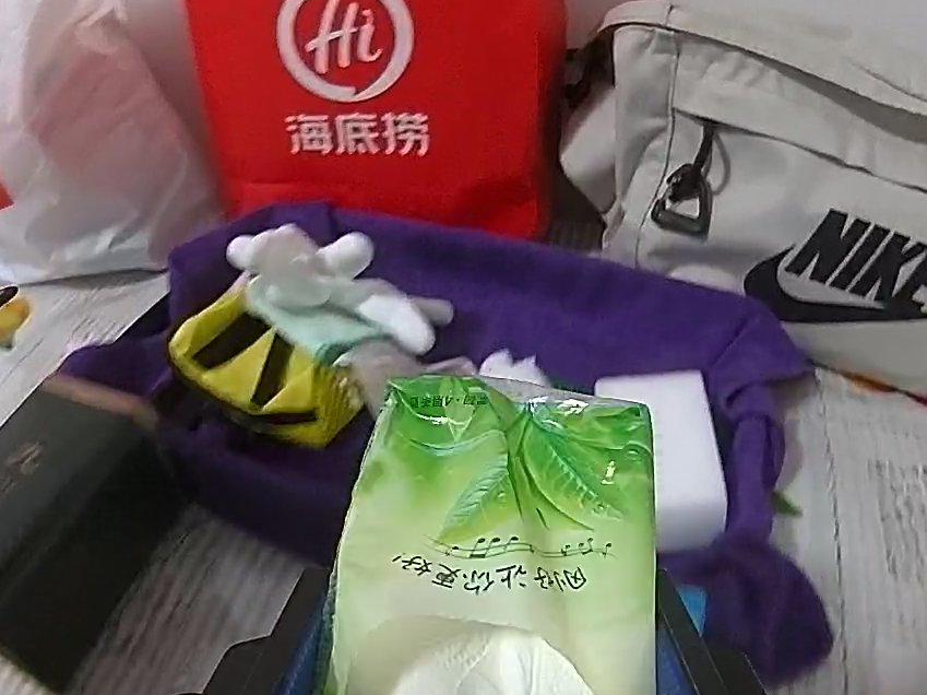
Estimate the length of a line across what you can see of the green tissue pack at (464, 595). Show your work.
True span ≈ 5.1 cm
Edge pixels: (334, 573), (653, 627)
Span in the image = sqrt((653 - 334)^2 + (627 - 573)^2) = 324 px
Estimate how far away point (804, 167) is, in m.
0.303
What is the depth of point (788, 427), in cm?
32.9
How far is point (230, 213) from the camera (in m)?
0.462
